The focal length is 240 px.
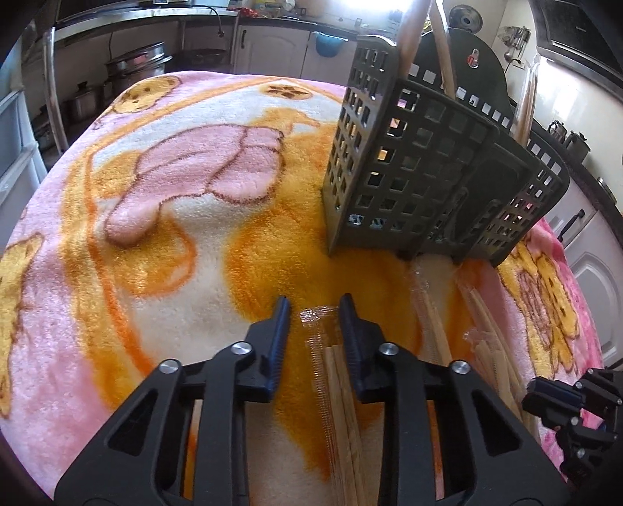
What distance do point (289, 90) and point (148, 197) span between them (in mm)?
321

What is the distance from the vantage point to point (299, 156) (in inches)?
8.21

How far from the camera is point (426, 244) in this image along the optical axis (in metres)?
0.16

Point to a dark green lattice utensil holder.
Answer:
[428,164]

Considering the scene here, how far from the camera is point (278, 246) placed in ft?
0.47

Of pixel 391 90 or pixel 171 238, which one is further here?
pixel 171 238

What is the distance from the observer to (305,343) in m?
0.11

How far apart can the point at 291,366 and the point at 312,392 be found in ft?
0.05

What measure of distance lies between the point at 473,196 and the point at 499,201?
0.02 meters

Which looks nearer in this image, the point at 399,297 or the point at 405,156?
the point at 405,156

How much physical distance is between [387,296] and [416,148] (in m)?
0.09

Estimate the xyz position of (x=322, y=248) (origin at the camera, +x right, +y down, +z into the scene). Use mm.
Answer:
(7, 0, 149)

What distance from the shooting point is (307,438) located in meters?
0.08

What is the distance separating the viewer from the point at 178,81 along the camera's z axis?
0.32 meters

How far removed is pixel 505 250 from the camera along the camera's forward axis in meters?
0.17

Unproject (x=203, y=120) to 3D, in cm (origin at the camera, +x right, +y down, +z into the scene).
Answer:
(-12.3, -14.8, 22.9)

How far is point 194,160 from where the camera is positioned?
7.02 inches

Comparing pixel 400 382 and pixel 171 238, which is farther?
pixel 171 238
